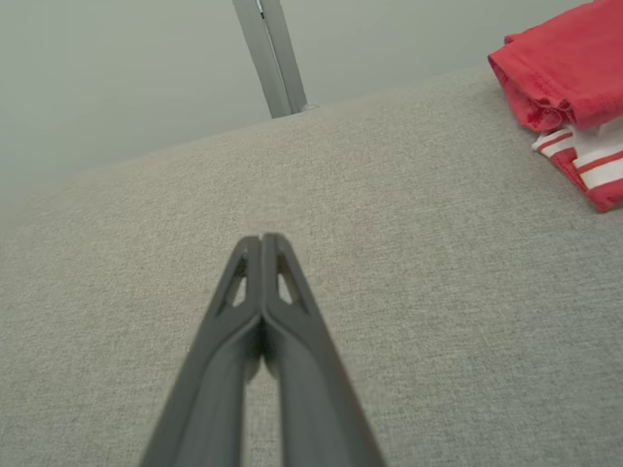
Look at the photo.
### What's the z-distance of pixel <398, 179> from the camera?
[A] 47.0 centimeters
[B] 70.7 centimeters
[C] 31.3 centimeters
C

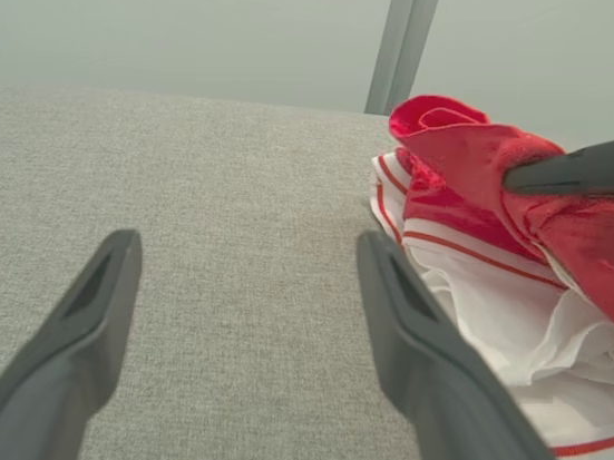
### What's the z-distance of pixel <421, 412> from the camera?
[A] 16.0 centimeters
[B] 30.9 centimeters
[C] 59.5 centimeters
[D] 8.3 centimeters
D

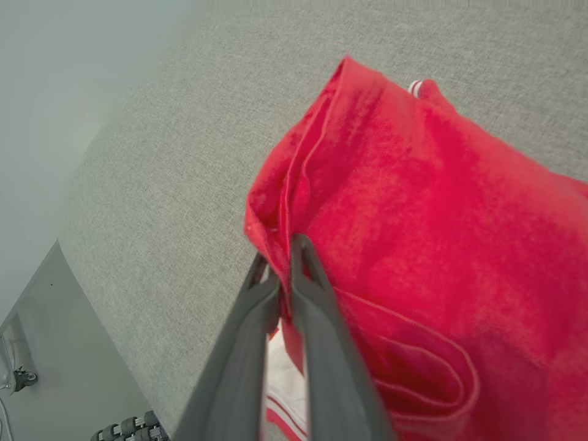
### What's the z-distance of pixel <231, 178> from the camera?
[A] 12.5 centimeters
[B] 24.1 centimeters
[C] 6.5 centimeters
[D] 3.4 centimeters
B

